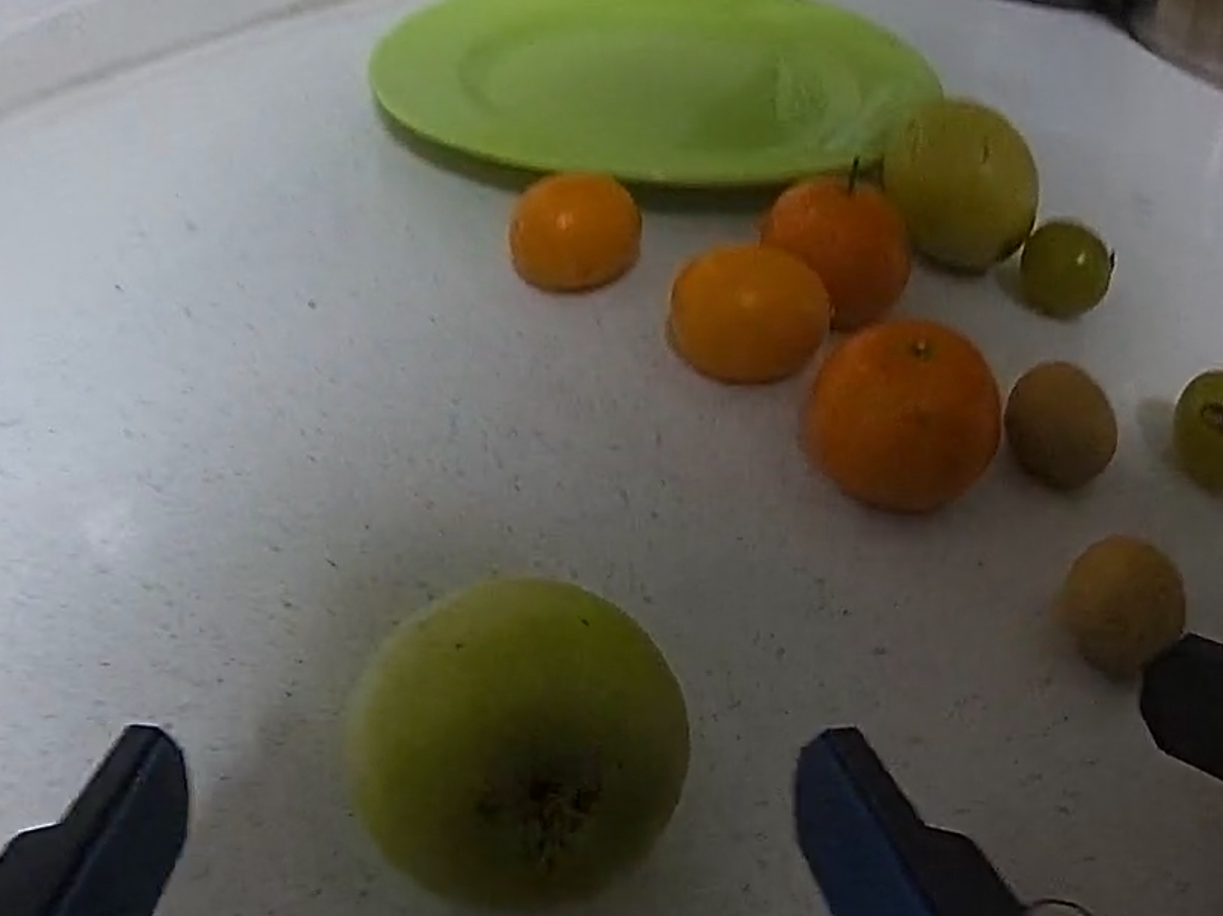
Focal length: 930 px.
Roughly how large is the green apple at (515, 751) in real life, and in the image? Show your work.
True span ≈ 4.7 cm
Edge pixels: (424, 888), (614, 604)
Apparent span = √((614 - 424)² + (888 - 604)²) = 342 px
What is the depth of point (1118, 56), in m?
0.403
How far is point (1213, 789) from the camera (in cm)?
13.5
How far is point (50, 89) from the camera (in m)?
0.393
